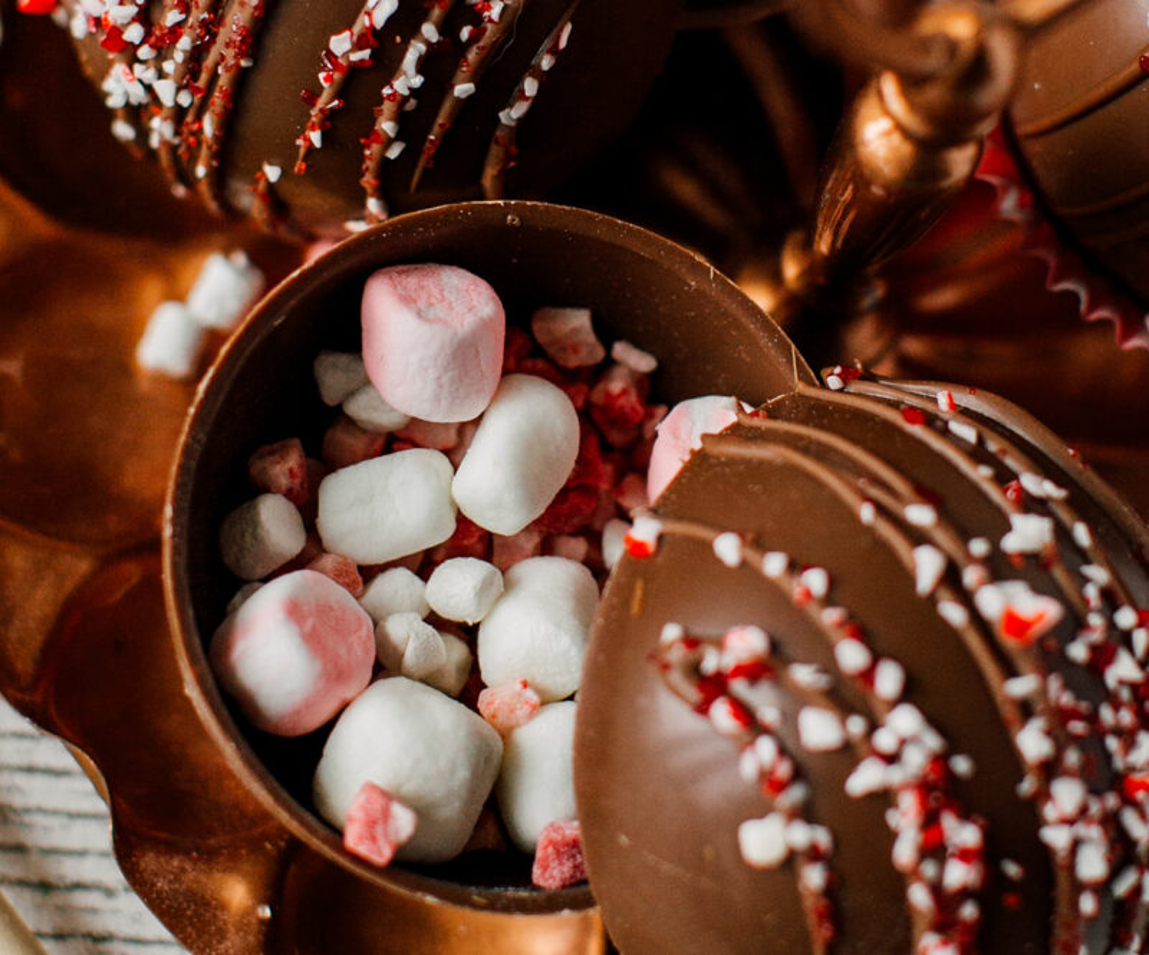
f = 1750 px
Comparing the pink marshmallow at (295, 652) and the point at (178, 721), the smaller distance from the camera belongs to the pink marshmallow at (295, 652).
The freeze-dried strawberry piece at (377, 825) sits 0.161 m from the camera.
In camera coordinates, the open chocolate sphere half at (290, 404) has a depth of 0.182 m.
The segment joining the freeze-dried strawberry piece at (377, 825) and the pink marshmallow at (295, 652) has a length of 0.017 m.
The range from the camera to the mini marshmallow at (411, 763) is 0.164 m.
